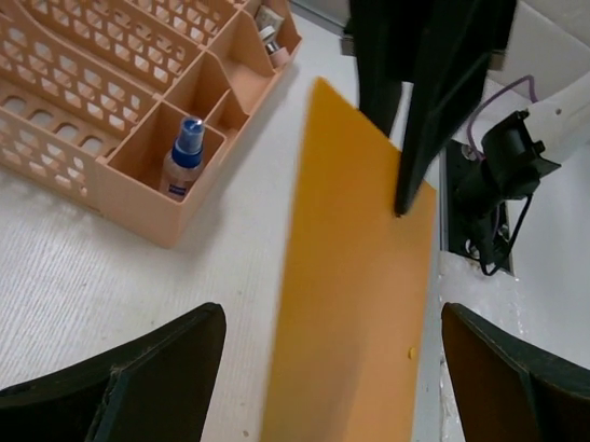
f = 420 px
Q1. If only the spray bottle near 183,156 can be moved, which way, right or left, should it go in the camera image to line up with the gripper?
A. left
B. right
A1. B

Q2. From the camera, which is not to the right of the other, the spray bottle near 183,156 or the orange folder near 355,325?
A. the spray bottle
B. the orange folder
A2. A

Q3. Would the spray bottle near 183,156 need a longer hook than the orange folder near 355,325 to pull it in to the camera?
A. no
B. yes
A3. B

Q4. Suppose the picture is drawn on a screen starting at its bottom row. Which shows up first, the orange folder near 355,325 or the spray bottle near 183,156?
A. the orange folder
B. the spray bottle
A4. A

Q5. Which statement about distance from the camera is false: the orange folder near 355,325 is nearer or the spray bottle near 183,156 is nearer?
A. the orange folder is nearer
B. the spray bottle is nearer
A5. B

